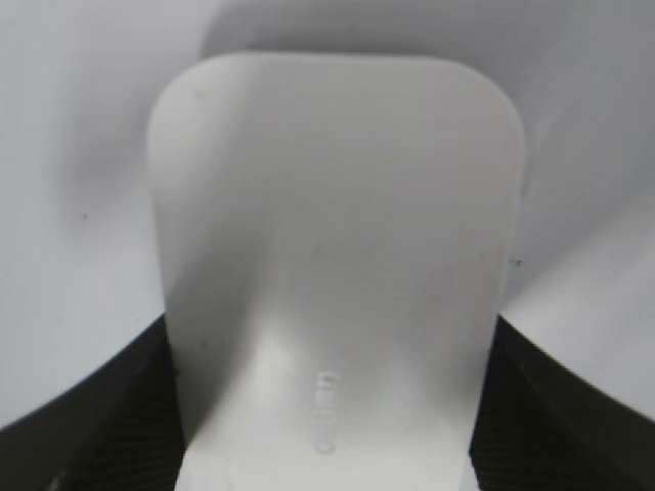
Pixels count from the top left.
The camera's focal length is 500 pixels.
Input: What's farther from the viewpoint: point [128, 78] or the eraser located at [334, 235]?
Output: Point [128, 78] is further away.
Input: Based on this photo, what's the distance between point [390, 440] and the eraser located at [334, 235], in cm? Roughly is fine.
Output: Estimated: 5 centimetres.
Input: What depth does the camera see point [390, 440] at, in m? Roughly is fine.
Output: Maybe 0.10 metres.
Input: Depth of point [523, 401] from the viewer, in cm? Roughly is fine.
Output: I'd say 8 centimetres.
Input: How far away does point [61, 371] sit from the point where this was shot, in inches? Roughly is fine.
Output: 6 inches.
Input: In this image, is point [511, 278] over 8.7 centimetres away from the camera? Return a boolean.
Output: True
